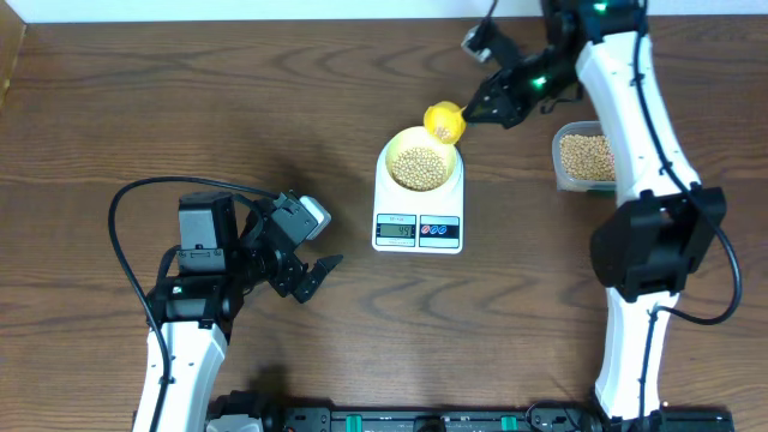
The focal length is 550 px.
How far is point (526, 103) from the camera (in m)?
0.716
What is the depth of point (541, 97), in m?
0.703
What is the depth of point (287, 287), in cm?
69.5
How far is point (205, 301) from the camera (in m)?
0.534
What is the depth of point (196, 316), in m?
0.524
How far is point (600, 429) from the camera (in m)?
0.690
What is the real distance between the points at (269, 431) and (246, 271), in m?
0.218
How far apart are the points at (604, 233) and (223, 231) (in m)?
0.404
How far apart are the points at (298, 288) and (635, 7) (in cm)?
50.8
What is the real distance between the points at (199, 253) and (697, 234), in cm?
49.7
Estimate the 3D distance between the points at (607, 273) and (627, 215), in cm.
9.0
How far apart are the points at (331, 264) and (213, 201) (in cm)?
18.8
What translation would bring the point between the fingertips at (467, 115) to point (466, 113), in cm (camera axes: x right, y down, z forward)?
-0.3, -0.2, -0.7
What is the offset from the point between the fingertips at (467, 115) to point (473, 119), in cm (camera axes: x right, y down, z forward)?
0.7, 0.7, -0.9
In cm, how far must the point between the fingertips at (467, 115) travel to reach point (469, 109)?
1.6
